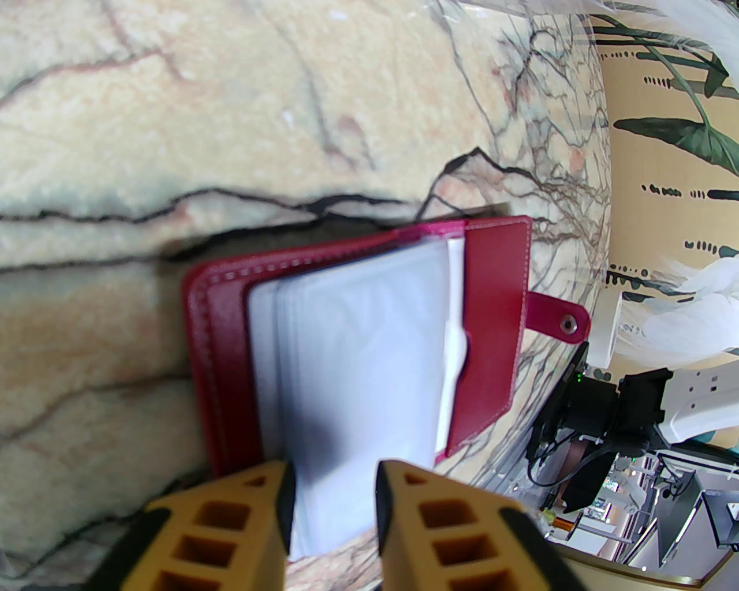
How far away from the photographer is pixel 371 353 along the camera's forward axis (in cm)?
9.5

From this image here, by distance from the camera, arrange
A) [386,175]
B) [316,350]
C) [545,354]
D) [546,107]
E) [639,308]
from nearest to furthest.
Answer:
[316,350]
[386,175]
[546,107]
[545,354]
[639,308]

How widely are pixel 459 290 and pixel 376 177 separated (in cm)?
5.3

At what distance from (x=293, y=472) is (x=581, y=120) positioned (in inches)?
14.38

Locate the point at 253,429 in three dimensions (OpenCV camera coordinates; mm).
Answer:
(-18, 32, 81)

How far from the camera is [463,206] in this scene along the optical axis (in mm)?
137

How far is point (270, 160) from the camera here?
0.079 meters

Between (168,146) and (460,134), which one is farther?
(460,134)

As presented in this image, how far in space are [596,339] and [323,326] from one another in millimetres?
507

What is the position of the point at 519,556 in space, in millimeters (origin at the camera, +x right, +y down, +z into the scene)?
(30, 44, 44)

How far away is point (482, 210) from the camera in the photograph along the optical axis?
149 mm

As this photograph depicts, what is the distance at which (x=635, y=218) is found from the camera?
1.575 ft

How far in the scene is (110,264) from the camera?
6.0cm

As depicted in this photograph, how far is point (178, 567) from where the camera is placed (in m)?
0.045

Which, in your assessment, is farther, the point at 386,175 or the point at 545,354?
the point at 545,354

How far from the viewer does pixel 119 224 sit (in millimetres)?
60

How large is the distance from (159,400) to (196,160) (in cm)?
4.9

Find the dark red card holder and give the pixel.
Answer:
(496, 300)
